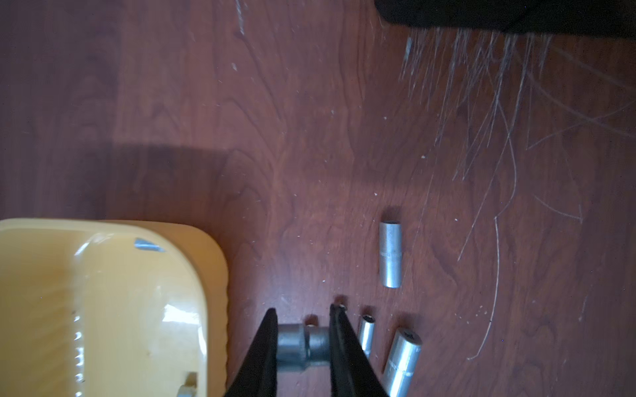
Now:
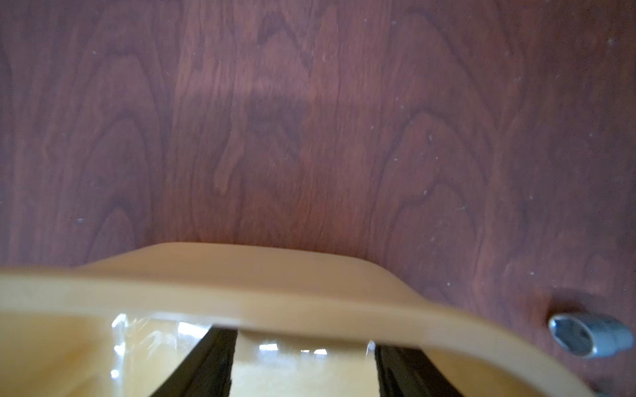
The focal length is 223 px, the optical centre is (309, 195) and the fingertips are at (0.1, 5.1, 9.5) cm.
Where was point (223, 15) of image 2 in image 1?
[135, 104]
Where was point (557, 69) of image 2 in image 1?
[304, 127]
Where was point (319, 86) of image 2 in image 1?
[183, 139]
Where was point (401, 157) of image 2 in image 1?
[225, 174]
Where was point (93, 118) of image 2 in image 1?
[74, 157]
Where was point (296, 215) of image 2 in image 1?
[173, 204]
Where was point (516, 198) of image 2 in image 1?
[287, 195]
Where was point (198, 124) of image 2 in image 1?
[124, 159]
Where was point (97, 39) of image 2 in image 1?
[76, 118]
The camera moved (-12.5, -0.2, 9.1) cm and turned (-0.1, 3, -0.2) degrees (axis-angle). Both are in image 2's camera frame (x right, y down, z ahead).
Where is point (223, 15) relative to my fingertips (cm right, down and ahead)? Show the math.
In image 1: (135, 104)
Lens distortion: small
Without the rotation = (135, 104) rotated by (0.1, -3, 0.2) degrees = (116, 99)
Shift in x = 116 - 223 = -107 px
Pixels from centre = 116 - 309 = -193 px
Depth = (focal length * move right - pixels from centre * move ahead) / shift = (223 * (-12.5) - (-193) * 9.1) / (-107) = (-2787.5 - (-1756.3)) / (-107) = -1031.2 / (-107) = 9.6 cm
Right of the camera: about -3.7 cm
Down from the camera: about -7.3 cm
Offset = (right, down, depth) - fingertips = (-3.7, -7.3, 9.6) - (0.1, 5.1, 9.5) = (-3.8, -12.4, 0.1) cm
If I closed now, would that point be between the fingertips? no
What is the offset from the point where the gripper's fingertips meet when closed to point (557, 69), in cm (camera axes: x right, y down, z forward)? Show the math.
In image 1: (304, 127)
Lens distortion: small
Without the rotation = (304, 127) rotated by (0.1, -3, 0.2) degrees = (293, 126)
Shift in x = 293 - 557 = -264 px
Pixels from centre = 293 - 309 = -16 px
Depth = (focal length * move right - pixels from centre * move ahead) / shift = (223 * (-12.5) - (-16) * 9.1) / (-264) = (-2787.5 - (-145.6)) / (-264) = -2641.9 / (-264) = 10.0 cm
Right of the camera: about 11.2 cm
Down from the camera: about -5.3 cm
Offset = (right, down, depth) - fingertips = (11.2, -5.3, 10.0) - (0.1, 5.1, 9.5) = (11.1, -10.4, 0.5) cm
If I closed now, would that point be between the fingertips? no
